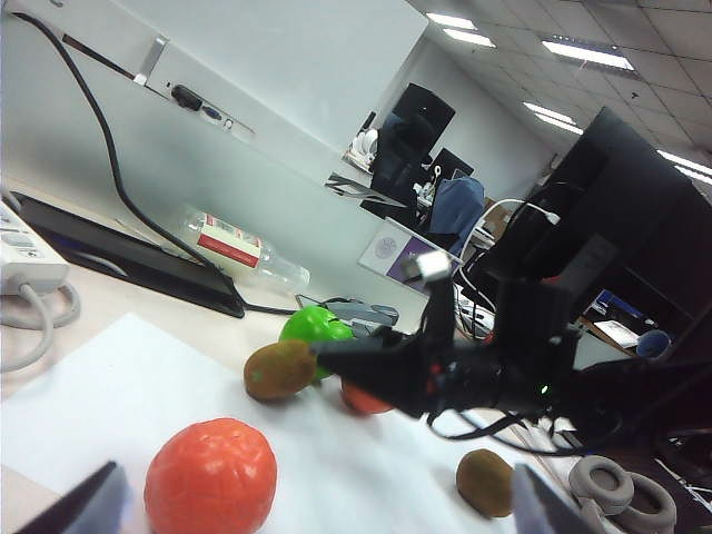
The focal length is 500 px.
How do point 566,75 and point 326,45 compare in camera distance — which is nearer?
point 326,45

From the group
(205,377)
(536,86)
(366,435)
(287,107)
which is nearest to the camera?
(205,377)

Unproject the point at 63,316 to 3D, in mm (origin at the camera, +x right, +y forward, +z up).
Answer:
(-248, 417, -39)

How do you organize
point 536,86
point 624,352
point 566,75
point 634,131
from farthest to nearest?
point 536,86, point 566,75, point 624,352, point 634,131

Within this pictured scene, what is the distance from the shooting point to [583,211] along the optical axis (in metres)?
1.140

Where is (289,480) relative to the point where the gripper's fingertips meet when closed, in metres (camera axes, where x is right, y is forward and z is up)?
(-0.052, 0.315, -0.133)

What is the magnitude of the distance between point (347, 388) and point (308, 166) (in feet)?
1.413

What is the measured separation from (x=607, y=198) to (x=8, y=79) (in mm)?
1094

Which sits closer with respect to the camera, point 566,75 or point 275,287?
point 275,287

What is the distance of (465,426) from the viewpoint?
0.714 meters

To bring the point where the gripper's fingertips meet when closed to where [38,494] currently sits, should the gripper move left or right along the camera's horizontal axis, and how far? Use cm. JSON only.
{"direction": "left", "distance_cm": 17.3}

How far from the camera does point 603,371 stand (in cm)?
40.9

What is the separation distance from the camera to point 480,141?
22.247 ft

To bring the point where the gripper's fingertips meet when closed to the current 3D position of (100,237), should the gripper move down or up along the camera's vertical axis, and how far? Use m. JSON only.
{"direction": "up", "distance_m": 0.072}

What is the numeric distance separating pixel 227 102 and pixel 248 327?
371mm

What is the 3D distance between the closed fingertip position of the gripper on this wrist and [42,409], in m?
0.317

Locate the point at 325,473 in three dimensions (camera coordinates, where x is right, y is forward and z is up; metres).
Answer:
(-0.035, 0.445, -0.180)

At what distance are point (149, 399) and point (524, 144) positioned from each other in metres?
7.035

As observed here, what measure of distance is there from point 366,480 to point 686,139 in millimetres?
6209

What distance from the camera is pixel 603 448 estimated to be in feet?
1.289

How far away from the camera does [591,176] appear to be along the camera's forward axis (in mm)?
1124

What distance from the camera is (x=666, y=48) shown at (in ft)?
13.567

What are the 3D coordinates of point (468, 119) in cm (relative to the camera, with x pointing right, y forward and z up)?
(137.2, 673.1, 198.1)

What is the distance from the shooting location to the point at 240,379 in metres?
0.494

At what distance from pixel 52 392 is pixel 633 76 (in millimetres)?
5643

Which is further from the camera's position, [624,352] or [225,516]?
[624,352]

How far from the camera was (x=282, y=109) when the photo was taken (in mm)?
798
